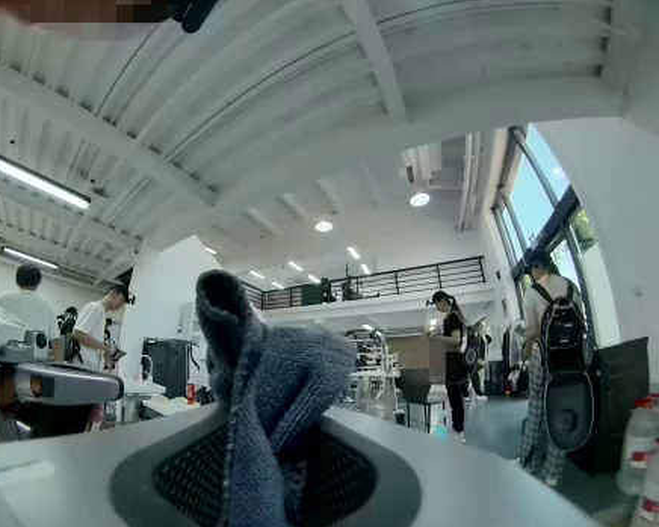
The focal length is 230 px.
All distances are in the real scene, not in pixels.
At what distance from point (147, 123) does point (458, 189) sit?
7.707 m

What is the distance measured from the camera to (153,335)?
8.842 feet

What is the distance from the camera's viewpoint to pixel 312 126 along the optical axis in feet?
5.772

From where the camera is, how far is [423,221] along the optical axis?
24.738 feet

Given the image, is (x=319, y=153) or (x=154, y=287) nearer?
(x=319, y=153)

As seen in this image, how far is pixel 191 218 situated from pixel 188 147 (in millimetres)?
928

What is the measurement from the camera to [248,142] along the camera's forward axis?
1.819 metres

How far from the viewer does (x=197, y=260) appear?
450.7cm

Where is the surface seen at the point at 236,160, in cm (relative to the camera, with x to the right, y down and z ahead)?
(-83.3, -99.9, 197.5)

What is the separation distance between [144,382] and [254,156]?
2.791 meters

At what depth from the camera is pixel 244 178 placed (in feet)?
7.011

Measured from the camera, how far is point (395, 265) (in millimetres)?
7614

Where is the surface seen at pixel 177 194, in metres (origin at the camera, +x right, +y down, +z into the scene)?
(-1.697, -0.862, 2.229)

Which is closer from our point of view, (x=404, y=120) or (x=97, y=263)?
(x=404, y=120)

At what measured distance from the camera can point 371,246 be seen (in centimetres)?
806.7

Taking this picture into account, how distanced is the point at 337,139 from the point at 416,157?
14.177ft

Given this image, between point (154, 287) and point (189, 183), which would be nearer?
point (189, 183)

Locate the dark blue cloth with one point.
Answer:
(260, 391)
